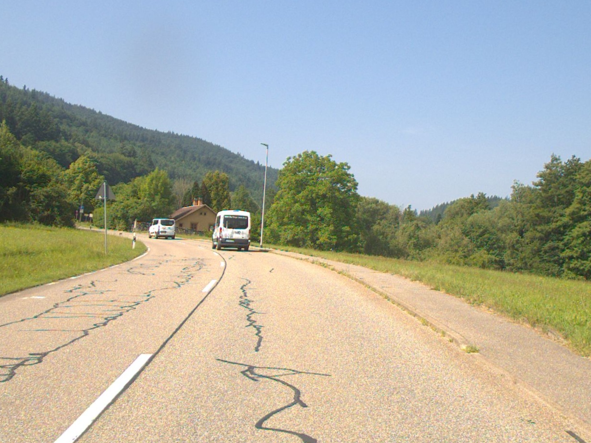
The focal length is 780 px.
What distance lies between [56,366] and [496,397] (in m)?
4.41

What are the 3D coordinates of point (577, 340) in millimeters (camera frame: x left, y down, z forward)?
(-3594, 1451, 9947)

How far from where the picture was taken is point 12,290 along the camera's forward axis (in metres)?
15.5

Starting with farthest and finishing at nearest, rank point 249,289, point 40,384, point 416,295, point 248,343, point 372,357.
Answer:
1. point 249,289
2. point 416,295
3. point 248,343
4. point 372,357
5. point 40,384

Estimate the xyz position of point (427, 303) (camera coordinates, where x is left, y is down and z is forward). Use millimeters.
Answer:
(-2407, 1423, 14224)

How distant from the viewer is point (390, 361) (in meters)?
8.68

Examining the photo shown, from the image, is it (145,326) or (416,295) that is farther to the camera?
(416,295)

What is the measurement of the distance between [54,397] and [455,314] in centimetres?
752

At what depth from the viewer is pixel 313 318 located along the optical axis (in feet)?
40.9

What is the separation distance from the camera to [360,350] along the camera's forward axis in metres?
9.31

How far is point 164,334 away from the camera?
34.0 ft

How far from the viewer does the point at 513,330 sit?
11.0m

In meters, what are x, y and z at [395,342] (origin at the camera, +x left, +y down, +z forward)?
(-1.29, 1.49, 10.04)

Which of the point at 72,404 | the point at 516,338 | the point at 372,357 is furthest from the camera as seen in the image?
the point at 516,338

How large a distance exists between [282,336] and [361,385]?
3118 mm

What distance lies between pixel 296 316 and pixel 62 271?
1104cm

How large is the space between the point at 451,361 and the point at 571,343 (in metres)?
2.37

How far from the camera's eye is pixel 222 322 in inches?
463

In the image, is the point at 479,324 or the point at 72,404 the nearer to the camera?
the point at 72,404

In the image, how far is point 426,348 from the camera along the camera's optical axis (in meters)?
9.53

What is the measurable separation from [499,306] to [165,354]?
6789 millimetres

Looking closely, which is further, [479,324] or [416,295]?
[416,295]

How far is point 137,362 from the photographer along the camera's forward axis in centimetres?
832
